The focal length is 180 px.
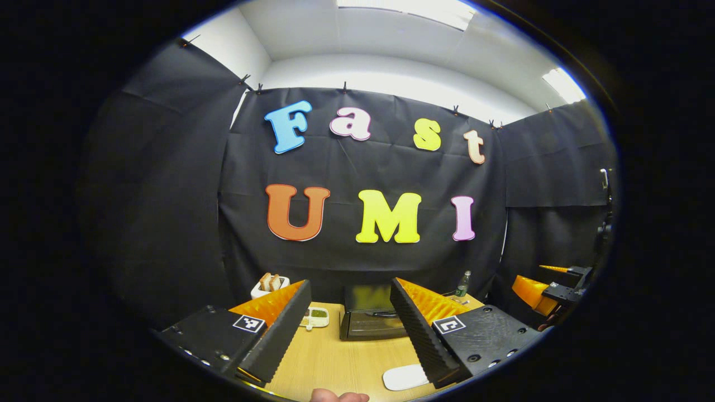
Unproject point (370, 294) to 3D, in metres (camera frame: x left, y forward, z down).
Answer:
(-0.049, 0.543, 0.349)

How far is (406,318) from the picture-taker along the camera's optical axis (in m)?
0.10

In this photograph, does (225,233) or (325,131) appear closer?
(225,233)

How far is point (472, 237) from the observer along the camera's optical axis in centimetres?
86.7

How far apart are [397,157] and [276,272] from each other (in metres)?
0.90

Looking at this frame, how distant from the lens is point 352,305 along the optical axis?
0.45m

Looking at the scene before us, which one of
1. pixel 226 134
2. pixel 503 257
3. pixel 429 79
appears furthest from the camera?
pixel 429 79

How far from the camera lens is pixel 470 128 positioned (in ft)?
3.03

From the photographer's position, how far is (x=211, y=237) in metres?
0.60

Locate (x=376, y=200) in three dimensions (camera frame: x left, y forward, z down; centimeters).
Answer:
(-10.1, 85.8, -2.8)

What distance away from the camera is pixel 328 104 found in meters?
0.86

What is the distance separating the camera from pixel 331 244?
0.80 metres

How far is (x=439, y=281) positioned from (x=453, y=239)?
27.7cm

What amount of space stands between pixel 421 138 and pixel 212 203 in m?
1.15

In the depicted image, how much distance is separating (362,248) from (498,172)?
3.385 ft

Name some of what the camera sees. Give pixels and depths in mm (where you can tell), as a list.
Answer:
- door handle (385, 315): 413 mm
- wooden table (341, 363)

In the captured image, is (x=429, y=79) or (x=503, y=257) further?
(x=429, y=79)

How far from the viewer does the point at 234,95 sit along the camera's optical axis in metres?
0.61
